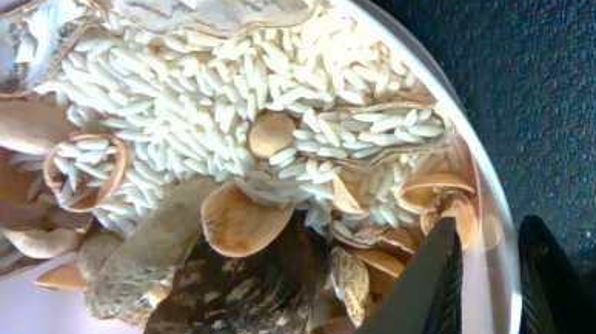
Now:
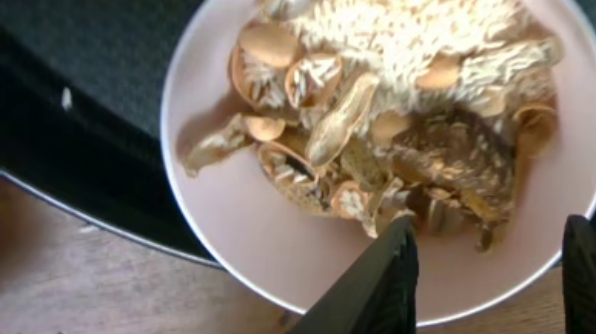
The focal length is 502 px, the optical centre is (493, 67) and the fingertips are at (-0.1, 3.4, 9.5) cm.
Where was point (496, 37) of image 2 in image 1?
[348, 82]
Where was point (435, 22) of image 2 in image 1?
[240, 69]
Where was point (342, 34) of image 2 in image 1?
[111, 101]
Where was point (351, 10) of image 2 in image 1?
[115, 65]
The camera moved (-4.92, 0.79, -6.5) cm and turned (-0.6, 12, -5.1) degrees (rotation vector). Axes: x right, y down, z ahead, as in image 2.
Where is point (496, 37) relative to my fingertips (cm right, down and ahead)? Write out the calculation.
In image 1: (348, 82)
Lens distortion: small
Without the rotation = (348, 82) rotated by (0.6, -12, 5.1) degrees = (224, 59)
Parallax in x = 224 - 496 = -272 px
Pixels from centre = 224 - 493 = -269 px
Depth = (focal length * move right - pixels from centre * move ahead) / parallax = (502 * (-4.92) - (-269) * (-6.5)) / (-272) = (-2469.84 - 1748.5) / (-272) = -4218.34 / (-272) = 15.5 cm
Right of the camera = (x - centre x) * depth / focal length = (496 - 493) * 15.5 / 502 = 0.1 cm
Down from the camera = (y - centre y) * depth / focal length = (37 - 67) * 15.5 / 502 = -0.9 cm
Offset = (right, down, depth) - fingertips = (0.1, -0.9, 15.5) - (-0.1, 3.4, 9.5) = (0.2, -4.3, 6.0) cm
Between the fingers? no
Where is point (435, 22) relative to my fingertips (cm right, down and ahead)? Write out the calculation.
In image 1: (240, 69)
Lens distortion: small
Without the rotation = (240, 69) rotated by (0.6, -12, 5.1) degrees = (91, 33)
Parallax in x = 91 - 435 = -344 px
Pixels from centre = 91 - 493 = -402 px
Depth = (focal length * move right - pixels from centre * move ahead) / parallax = (502 * (-4.92) - (-402) * (-6.5)) / (-344) = (-2469.84 - 2613) / (-344) = -5082.84 / (-344) = 14.8 cm
Right of the camera = (x - centre x) * depth / focal length = (435 - 493) * 14.8 / 502 = -1.7 cm
Down from the camera = (y - centre y) * depth / focal length = (22 - 67) * 14.8 / 502 = -1.3 cm
Offset = (right, down, depth) - fingertips = (-1.7, -1.3, 14.8) - (-0.1, 3.4, 9.5) = (-1.6, -4.7, 5.3) cm
Between the fingers? no
